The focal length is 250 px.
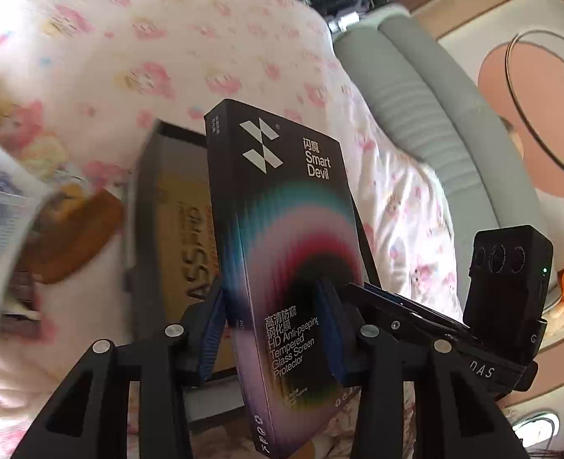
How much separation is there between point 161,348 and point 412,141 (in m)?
0.981

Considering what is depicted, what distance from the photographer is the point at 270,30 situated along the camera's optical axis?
0.629 meters

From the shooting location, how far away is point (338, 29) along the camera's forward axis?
984 mm

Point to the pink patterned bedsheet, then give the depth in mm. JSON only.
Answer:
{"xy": [148, 34], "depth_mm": 303}

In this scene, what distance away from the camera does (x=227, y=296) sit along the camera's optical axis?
3.90 inches

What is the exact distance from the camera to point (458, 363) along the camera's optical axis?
55 millimetres

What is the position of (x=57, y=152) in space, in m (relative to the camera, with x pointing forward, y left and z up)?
(0.172, 0.229, 0.077)

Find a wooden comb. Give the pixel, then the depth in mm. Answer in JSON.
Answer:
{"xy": [74, 239], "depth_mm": 173}

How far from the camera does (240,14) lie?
576mm

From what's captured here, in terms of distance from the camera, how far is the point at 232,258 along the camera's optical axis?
98 mm

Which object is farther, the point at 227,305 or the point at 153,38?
the point at 153,38

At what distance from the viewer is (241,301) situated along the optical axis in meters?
0.096

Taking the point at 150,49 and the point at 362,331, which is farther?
the point at 150,49

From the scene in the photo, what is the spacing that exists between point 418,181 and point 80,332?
767 mm

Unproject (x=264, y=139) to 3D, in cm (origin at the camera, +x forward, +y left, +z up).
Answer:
(11.1, 0.8, 4.1)

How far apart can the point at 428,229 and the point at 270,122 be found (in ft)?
1.993

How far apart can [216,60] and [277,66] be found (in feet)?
0.693

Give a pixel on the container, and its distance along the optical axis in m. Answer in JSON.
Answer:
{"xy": [144, 198], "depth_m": 0.185}

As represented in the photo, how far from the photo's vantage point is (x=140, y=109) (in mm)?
264

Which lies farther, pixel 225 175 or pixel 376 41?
pixel 376 41
